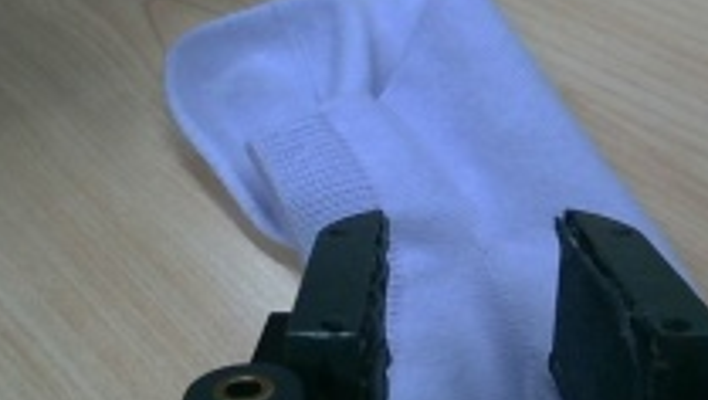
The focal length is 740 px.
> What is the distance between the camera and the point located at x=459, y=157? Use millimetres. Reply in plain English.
The estimated depth of the point located at x=459, y=157 from the camera is 154 millimeters.
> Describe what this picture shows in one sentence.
A pale lilac-blue piece of fabric, possibly a garment, lies on a light wood-grain surface, with the two dark jaws of a gripper in front of it.
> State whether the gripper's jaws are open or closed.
Open
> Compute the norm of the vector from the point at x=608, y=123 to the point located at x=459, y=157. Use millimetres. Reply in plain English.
The vector from the point at x=608, y=123 to the point located at x=459, y=157 has a length of 40 millimeters.
